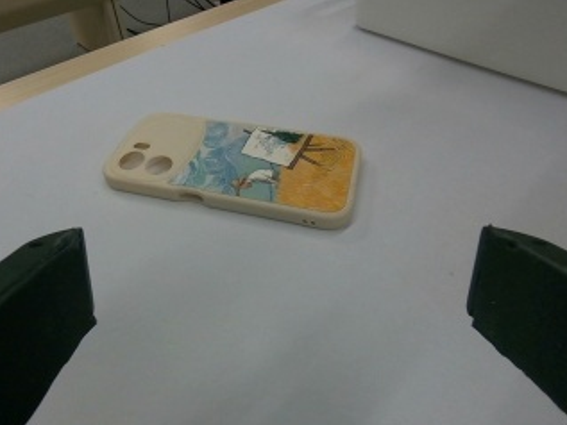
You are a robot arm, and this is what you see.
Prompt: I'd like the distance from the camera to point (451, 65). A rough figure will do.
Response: It's 38 centimeters away.

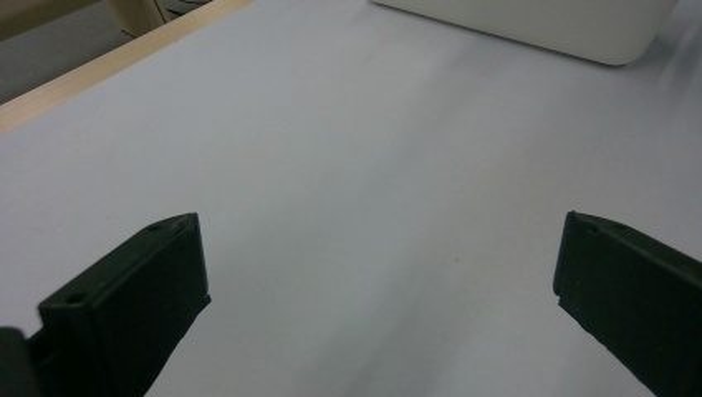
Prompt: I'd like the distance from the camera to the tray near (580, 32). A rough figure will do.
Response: It's 28 centimeters away.

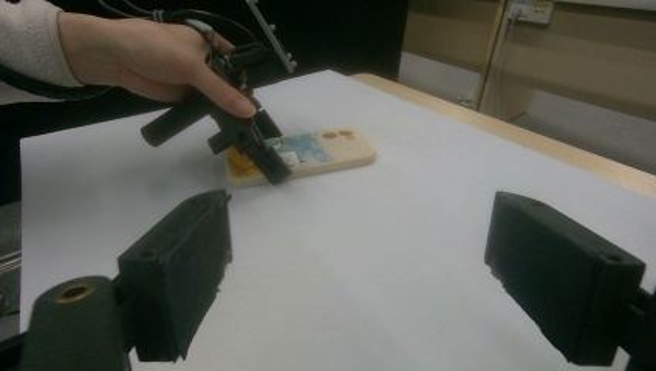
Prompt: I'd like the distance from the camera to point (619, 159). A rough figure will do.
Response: It's 163 centimeters away.

